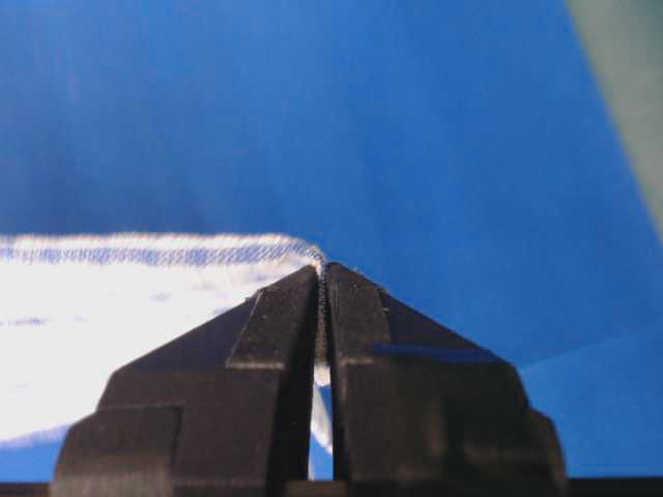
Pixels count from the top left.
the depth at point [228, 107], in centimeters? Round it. 34cm
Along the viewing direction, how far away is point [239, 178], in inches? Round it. 13in
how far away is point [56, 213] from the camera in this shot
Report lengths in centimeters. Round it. 32cm
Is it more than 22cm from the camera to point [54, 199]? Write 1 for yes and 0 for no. 1
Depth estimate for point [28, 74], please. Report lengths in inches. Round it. 13in
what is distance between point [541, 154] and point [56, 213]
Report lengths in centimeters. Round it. 24cm
